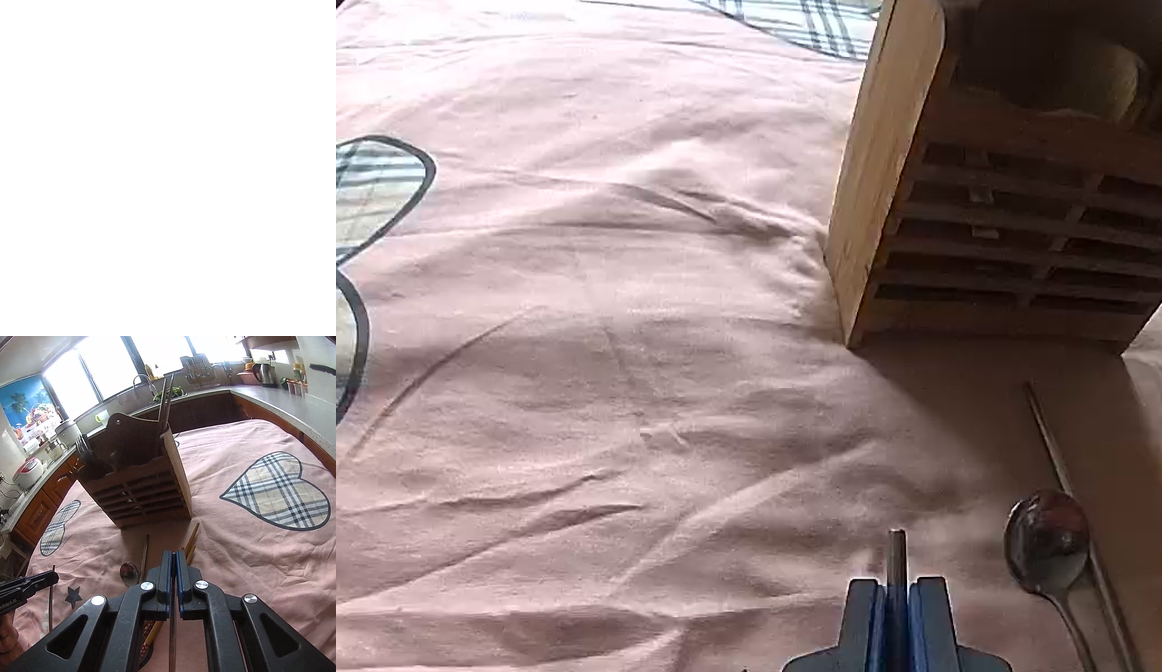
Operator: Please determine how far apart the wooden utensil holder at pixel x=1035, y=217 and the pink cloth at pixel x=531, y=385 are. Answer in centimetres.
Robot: 19 cm
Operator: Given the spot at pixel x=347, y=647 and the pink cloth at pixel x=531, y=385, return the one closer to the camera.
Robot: the spot at pixel x=347, y=647
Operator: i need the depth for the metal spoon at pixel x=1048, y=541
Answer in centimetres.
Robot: 20 cm
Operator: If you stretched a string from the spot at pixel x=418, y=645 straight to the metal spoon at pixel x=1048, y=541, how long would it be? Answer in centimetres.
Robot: 20 cm
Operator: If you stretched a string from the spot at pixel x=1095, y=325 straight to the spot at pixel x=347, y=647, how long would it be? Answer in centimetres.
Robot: 31 cm
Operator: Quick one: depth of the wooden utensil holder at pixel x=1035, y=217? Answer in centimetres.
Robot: 23 cm
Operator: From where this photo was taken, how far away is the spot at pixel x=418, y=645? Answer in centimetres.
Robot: 17 cm
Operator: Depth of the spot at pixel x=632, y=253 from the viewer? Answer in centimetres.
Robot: 29 cm
